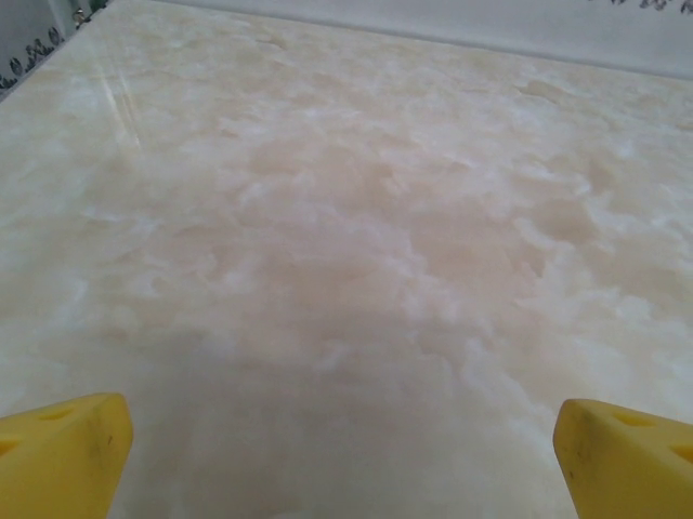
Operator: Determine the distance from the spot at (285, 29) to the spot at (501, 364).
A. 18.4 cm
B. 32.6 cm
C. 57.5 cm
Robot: B
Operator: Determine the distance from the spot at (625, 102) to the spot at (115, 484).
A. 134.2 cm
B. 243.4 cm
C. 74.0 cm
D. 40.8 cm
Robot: D
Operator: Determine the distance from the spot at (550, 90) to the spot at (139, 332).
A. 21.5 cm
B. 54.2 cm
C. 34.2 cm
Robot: C
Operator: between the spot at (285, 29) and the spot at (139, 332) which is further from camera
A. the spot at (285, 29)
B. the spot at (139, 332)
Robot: A
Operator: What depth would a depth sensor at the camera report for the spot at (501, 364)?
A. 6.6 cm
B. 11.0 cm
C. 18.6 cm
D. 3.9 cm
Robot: C
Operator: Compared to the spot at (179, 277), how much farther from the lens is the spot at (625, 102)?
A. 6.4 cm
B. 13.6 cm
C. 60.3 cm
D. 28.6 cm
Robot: B
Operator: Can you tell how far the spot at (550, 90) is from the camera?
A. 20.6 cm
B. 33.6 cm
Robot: B
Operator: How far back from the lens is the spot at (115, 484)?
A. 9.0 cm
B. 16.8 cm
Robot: A
